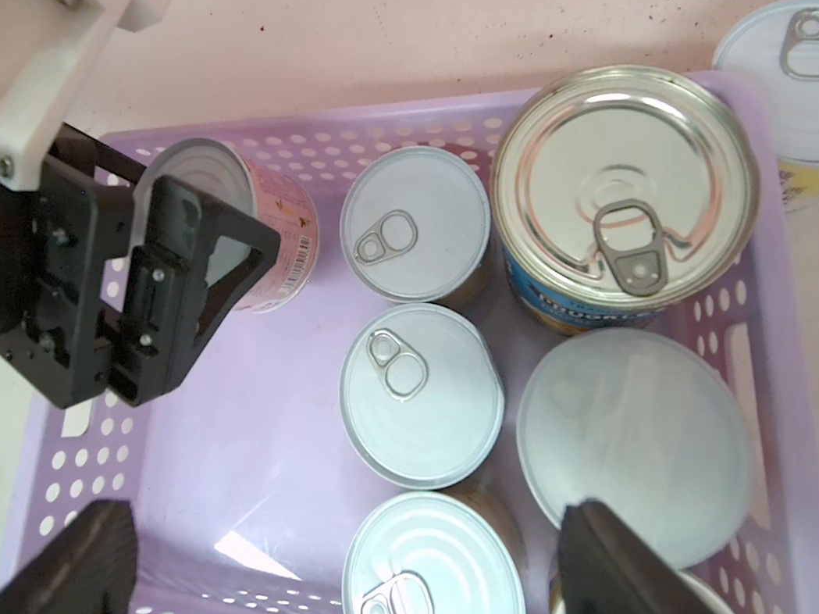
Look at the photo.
Operator: State whether the lilac basket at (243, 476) appears left or right of the gripper.
Robot: left
Operator: How far must you still advance to be level with the lilac basket in cm? Digits only.
Robot: 16.1
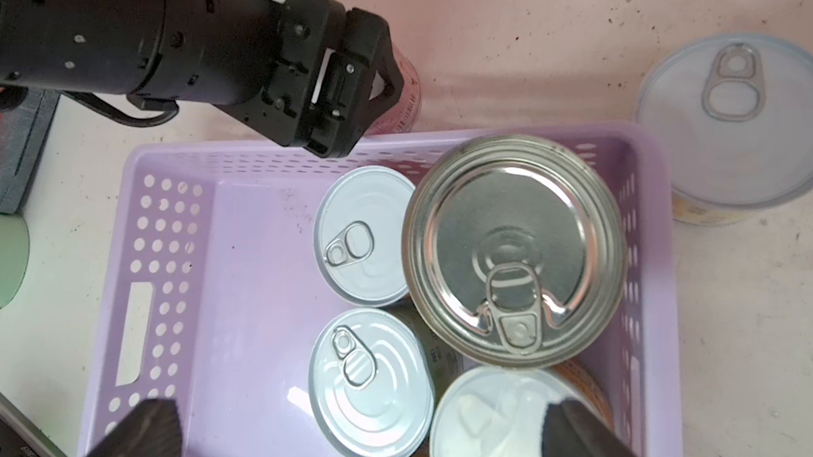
Operator: State whether the lilac basket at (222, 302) appears left or right of the gripper.
Robot: left
Operator: How far must you still advance to be level with the lilac basket in cm? Digits only.
Robot: 23.2
